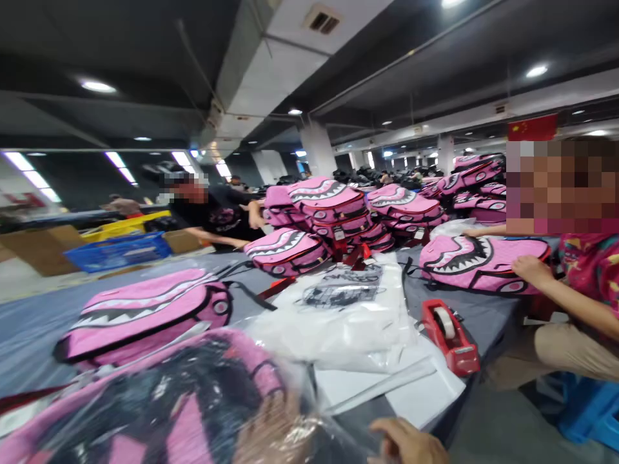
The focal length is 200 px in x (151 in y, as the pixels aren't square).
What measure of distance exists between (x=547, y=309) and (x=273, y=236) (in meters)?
1.407

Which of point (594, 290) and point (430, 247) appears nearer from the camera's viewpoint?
point (594, 290)

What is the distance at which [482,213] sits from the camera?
1.212 metres

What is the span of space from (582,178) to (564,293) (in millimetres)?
392

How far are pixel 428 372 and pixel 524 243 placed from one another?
658 mm

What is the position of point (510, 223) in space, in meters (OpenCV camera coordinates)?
(0.868, -0.055, 0.656)

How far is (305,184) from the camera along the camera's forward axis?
4.321 feet

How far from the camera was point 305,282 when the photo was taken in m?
0.989

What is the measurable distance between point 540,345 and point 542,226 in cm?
53.9

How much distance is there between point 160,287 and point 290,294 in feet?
1.801

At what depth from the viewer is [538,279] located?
1.247 feet

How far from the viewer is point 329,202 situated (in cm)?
112.4

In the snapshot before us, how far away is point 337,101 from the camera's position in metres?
5.164

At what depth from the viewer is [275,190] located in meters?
1.467

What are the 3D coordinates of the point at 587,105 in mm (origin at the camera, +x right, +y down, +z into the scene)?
(7242, -4747, 3145)

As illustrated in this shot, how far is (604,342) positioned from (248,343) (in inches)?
35.90

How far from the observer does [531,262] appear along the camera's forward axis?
1.316ft

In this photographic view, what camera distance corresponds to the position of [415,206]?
1.116 meters

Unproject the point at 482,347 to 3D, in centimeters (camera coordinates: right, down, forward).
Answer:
(40.3, 38.7, 37.9)
